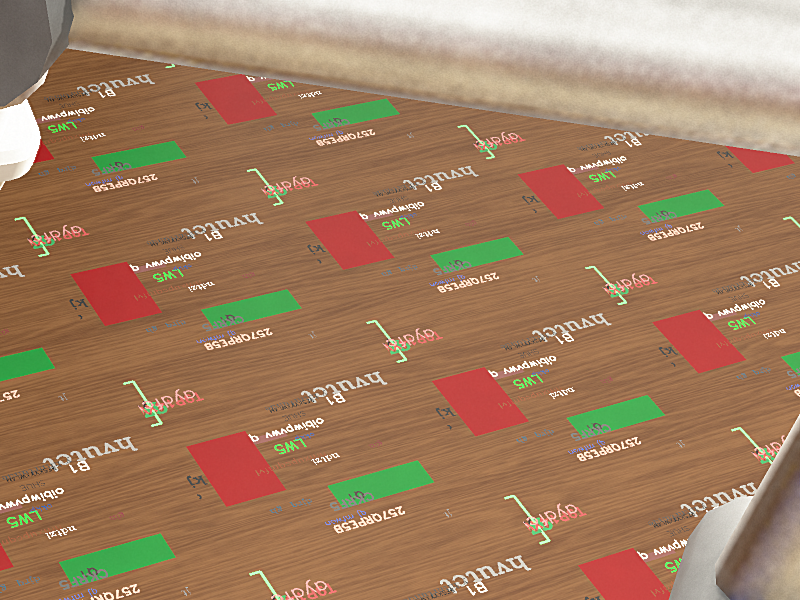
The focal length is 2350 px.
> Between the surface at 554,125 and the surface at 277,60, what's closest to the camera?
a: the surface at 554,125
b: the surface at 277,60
b
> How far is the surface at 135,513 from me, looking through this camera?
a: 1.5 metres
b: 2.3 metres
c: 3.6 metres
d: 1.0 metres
b
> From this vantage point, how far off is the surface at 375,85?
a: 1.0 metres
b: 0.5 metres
a
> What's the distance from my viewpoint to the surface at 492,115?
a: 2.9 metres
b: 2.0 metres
a
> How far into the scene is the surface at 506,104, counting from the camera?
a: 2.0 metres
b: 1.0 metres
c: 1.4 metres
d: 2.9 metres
b
